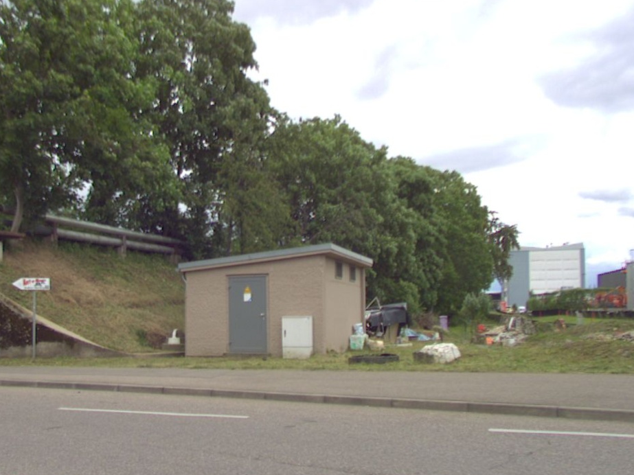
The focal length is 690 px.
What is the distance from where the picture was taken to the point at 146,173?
2394 cm

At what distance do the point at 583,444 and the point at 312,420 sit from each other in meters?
3.16

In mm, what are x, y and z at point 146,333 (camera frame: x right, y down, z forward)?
(-5827, 3189, 22918)

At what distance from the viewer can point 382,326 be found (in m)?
36.6

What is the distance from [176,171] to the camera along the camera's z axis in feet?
124

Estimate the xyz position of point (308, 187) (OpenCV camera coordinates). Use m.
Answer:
(-0.69, -3.30, 47.48)

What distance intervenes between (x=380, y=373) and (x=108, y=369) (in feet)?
23.6

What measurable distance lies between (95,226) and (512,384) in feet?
78.1

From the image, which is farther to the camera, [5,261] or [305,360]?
[5,261]

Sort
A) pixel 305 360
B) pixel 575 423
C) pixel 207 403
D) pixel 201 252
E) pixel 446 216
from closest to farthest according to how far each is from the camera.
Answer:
pixel 575 423
pixel 207 403
pixel 305 360
pixel 201 252
pixel 446 216

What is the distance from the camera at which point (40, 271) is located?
2262 cm

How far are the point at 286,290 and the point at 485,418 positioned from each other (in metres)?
11.1

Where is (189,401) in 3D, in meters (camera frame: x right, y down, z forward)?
(-2.07, 2.61, 10.96)

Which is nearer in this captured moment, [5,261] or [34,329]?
[34,329]

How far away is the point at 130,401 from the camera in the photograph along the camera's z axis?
37.0 ft

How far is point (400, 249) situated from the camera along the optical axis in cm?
4970

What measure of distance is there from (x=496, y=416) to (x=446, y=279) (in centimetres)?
6620

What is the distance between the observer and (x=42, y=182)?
2183 centimetres

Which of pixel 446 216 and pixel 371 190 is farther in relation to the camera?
pixel 446 216

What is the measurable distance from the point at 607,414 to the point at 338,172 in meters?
38.8

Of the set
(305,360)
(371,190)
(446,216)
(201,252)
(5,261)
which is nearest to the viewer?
(305,360)

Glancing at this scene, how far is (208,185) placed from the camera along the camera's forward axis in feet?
115

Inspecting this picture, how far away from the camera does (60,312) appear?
66.7ft
